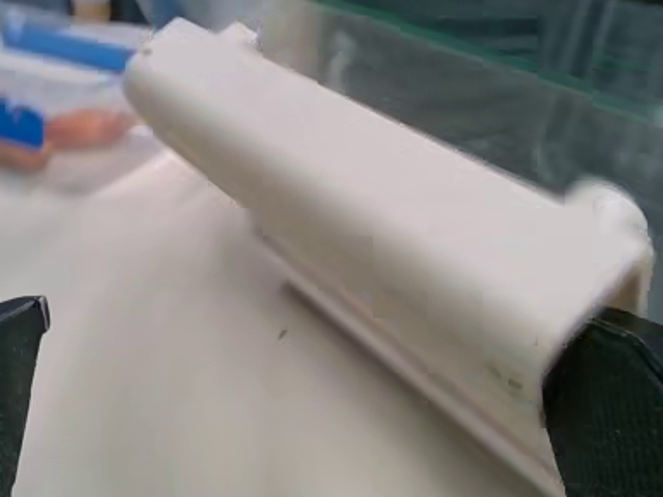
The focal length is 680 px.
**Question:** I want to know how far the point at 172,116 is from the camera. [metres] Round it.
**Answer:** 0.15 metres from the camera.

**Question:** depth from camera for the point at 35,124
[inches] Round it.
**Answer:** I'd estimate 14 inches.

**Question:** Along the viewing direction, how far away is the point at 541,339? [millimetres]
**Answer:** Roughly 89 millimetres from the viewpoint.

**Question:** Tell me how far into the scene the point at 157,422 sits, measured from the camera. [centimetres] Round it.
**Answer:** About 24 centimetres from the camera.

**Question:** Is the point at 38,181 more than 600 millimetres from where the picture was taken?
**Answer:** No

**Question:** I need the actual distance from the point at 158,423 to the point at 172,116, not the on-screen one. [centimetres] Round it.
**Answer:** Roughly 13 centimetres.

